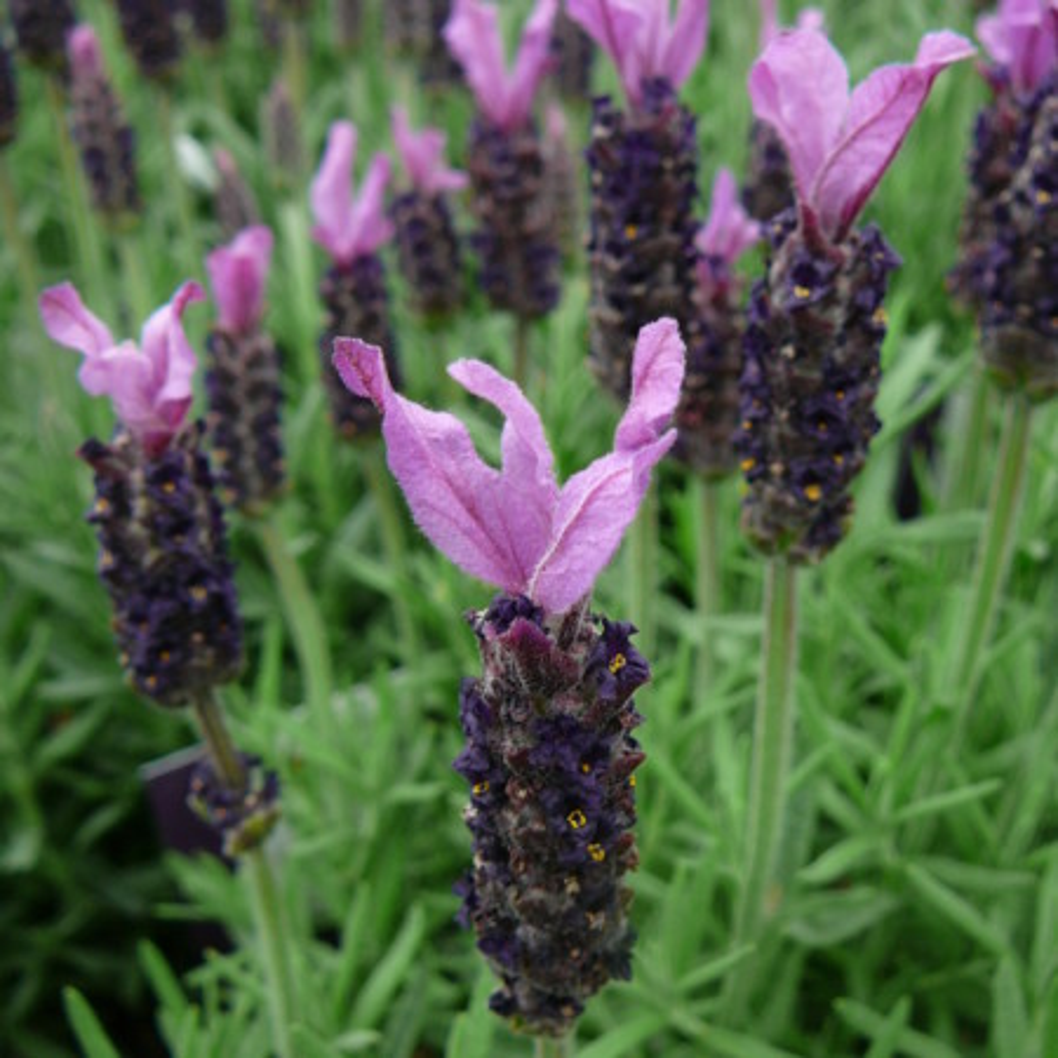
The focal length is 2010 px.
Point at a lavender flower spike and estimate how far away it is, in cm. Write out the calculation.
Location: (539, 673)
Edge pixels: (511, 384), (560, 1033)
Apparent size = √((560 - 511)² + (1033 - 384)²) = 651 px
Actual size ≈ 4.0 cm
Depth = focal length · actual size / apparent size = 2010 · 4.0 / 651 = 12.4 cm
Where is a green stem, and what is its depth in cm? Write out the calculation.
Location: (767, 765)
Edge pixels: (734, 1014), (786, 563)
Apparent size = √((786 - 734)² + (1014 - 563)²) = 454 px
Actual size ≈ 3.8 cm
Depth = focal length · actual size / apparent size = 2010 · 3.8 / 454 = 16.8 cm
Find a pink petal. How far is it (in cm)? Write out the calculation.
Location: (438, 473)
Edge pixels: (346, 339), (520, 591)
Apparent size = √((520 - 346)² + (591 - 339)²) = 306 px
Actual size ≈ 1.8 cm
Depth = focal length · actual size / apparent size = 2010 · 1.8 / 306 = 11.8 cm
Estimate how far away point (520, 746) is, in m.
0.125
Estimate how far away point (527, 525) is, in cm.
12.1
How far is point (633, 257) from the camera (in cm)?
17.8
